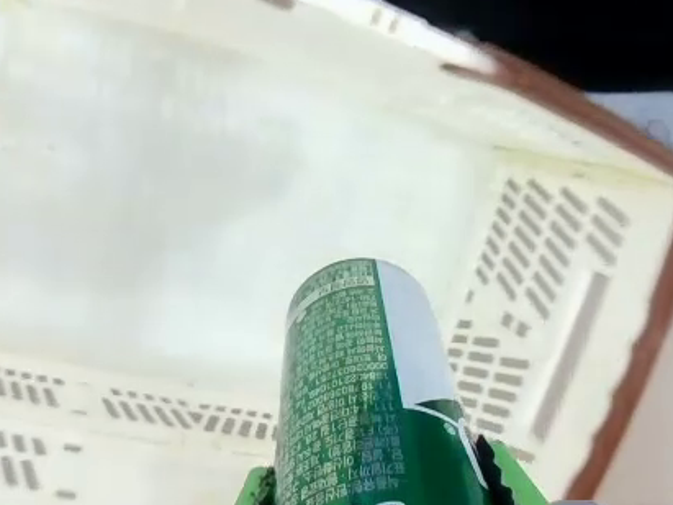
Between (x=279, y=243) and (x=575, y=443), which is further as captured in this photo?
(x=279, y=243)

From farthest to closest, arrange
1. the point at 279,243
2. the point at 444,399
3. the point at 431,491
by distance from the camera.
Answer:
the point at 279,243, the point at 444,399, the point at 431,491

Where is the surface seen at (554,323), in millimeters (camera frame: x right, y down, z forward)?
(134, 42, 346)

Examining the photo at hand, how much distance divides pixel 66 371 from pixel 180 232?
12.4cm

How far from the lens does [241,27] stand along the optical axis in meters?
0.29

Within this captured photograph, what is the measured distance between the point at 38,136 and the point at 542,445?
369 mm

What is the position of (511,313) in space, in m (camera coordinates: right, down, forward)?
(0.118, 0.040, 0.385)

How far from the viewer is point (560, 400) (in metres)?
0.32

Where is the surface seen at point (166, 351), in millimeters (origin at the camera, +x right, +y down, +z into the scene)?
(-122, 69, 407)

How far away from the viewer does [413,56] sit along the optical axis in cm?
23.5

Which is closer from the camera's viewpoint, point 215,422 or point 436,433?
point 436,433

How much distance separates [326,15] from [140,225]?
0.742ft

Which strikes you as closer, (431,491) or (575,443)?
(431,491)

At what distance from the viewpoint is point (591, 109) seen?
0.24m

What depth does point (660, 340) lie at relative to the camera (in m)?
0.27

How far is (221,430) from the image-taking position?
1.214 ft

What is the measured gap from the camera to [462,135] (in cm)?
43.7

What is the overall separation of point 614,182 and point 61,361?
38.0 centimetres

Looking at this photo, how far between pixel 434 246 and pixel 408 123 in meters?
0.10

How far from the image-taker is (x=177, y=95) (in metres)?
0.37

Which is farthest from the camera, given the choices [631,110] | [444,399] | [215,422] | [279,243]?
[631,110]

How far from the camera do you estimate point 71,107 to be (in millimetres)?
354

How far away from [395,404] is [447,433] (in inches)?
0.56
